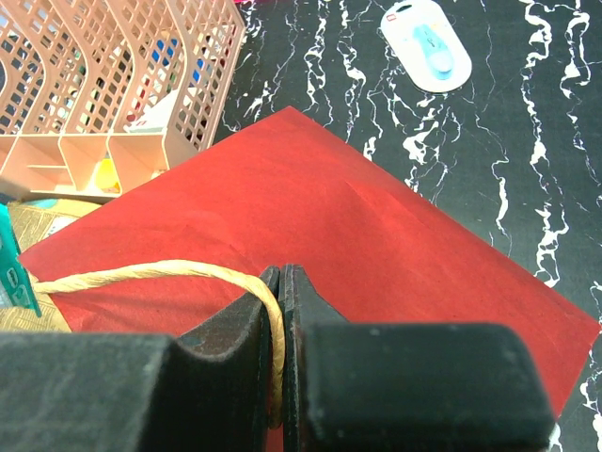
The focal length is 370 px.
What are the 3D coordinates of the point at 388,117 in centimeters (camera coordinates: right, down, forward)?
(10.5, -13.7, 45.0)

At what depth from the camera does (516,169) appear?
15.13 inches

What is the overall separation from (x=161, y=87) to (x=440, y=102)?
0.38m

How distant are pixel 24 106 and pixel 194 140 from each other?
32.2cm

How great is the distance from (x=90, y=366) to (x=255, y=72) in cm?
56.0

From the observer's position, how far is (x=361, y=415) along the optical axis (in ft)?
0.12

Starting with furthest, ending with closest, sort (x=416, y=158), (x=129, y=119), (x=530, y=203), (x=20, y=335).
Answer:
(x=129, y=119)
(x=416, y=158)
(x=530, y=203)
(x=20, y=335)

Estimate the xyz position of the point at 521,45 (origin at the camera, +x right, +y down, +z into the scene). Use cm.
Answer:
(26.1, -21.8, 43.4)

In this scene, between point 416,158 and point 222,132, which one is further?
point 222,132

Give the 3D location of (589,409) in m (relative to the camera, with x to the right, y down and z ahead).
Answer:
(0.235, 0.147, 0.300)

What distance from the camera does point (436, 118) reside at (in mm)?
431

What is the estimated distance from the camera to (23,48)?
56.7 cm

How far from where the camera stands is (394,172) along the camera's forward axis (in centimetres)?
42.2

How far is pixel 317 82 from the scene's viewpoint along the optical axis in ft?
1.64

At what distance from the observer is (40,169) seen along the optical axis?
0.50 meters

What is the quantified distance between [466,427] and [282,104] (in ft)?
1.66

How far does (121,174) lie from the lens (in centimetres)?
46.3

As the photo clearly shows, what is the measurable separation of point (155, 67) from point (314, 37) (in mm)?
229

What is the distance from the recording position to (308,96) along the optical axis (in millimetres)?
496

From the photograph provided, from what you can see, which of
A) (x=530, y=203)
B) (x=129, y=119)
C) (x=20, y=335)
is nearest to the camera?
(x=20, y=335)

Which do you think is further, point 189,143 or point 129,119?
point 129,119

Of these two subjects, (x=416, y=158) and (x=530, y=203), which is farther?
(x=416, y=158)

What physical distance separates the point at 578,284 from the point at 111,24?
676 millimetres
